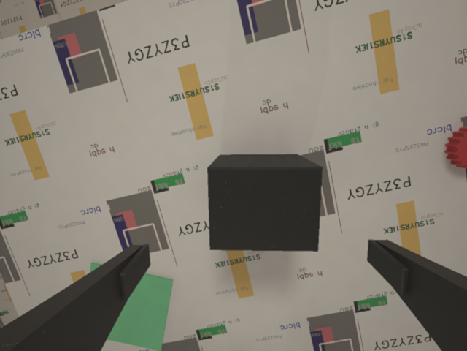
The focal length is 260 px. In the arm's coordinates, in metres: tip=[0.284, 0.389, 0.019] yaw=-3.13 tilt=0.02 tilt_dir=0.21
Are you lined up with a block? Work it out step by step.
Block: at (264, 202)
Spot straight below the gripper: (254, 218)
Gap right in the image ≈ 0.007 m
Gap up in the image ≈ 0.010 m
Image right, in the arm's axes = (cos(yaw), sin(yaw)) = (cos(-3.13), sin(-3.13)) = (-1.000, -0.012)
Image up, in the arm's axes = (-sin(yaw), cos(yaw)) = (0.012, -1.000)
Move = gap right × image right + gap up × image up = 0.007 × (-1.000, -0.012) + 0.010 × (0.012, -1.000) = (-0.007, -0.010) m
New position = tip + move = (0.284, 0.389) + (-0.007, -0.010) = (0.277, 0.379) m
Distance to move = √((-0.007)² + (-0.010)²) = 0.012 m
Lined up (within 0.02 m)? 0.012 < 0.02, so yes
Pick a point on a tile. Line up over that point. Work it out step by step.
Tile: at (144, 313)
Spot straight below the gripper: (254, 218)
Gap right in the image ≈ -0.122 m
Gap up in the image ≈ -0.138 m
Image right, in the arm's axes = (cos(yaw), sin(yaw)) = (cos(-3.13), sin(-3.13)) = (-1.000, -0.012)
Image up, in the arm's axes = (-sin(yaw), cos(yaw)) = (0.012, -1.000)
Move = gap right × image right + gap up × image up = -0.122 × (-1.000, -0.012) + (-0.138) × (0.012, -1.000) = (0.120, 0.139) m
New position = tip + move = (0.284, 0.389) + (0.120, 0.139) = (0.404, 0.528) m
Distance to move = √(0.120² + 0.139²) = 0.184 m
Already lined up (within 0.02 m)? 0.184 ≥ 0.02, so no
